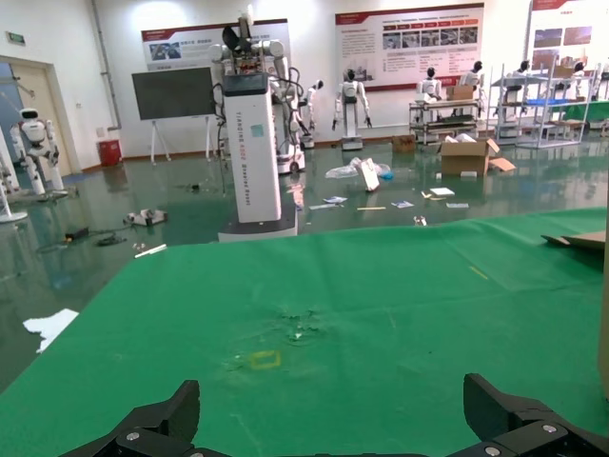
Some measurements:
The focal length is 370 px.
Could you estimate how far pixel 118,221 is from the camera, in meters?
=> The camera is 3.69 meters from pixel 118,221.
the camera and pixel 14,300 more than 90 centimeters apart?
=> Yes
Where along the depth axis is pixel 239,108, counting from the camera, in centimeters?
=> It's roughly 226 centimeters from the lens.
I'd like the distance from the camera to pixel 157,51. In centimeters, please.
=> Estimated at 608 centimeters.
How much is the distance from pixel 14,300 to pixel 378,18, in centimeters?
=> They're about 608 centimeters apart.
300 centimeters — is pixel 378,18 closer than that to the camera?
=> No
